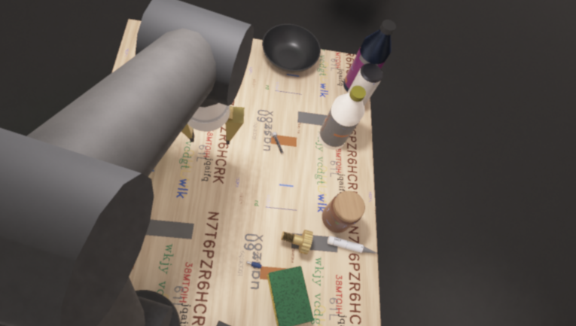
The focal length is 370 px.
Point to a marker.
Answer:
(348, 245)

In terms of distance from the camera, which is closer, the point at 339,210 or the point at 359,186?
the point at 339,210

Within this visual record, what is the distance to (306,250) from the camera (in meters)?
0.725

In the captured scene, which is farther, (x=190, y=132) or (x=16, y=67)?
(x=16, y=67)

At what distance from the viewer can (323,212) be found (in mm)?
785

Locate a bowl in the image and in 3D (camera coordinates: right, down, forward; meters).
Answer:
(291, 48), at (0.008, -0.304, 0.970)

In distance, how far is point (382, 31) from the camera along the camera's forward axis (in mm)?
772

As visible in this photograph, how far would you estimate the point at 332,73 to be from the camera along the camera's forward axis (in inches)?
37.99

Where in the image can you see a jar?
[343, 211]

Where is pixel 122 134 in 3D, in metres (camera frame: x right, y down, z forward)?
(-0.119, -0.021, 0.261)

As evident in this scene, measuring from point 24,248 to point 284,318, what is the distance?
571 millimetres

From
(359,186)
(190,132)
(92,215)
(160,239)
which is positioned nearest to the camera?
(92,215)

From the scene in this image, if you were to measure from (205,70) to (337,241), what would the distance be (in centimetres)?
49.7

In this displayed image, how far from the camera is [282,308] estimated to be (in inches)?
26.75

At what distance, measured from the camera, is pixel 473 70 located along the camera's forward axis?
1956 mm

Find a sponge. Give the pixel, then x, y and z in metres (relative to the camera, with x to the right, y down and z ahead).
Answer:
[290, 297], at (0.004, 0.255, 0.689)

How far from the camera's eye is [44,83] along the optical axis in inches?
59.70

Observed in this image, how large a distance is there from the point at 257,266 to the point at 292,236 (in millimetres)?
92

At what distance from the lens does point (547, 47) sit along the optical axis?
2128mm

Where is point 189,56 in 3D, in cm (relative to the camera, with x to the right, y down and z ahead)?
(-10.1, -11.0, 37.5)

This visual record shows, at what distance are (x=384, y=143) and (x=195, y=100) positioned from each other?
1413mm
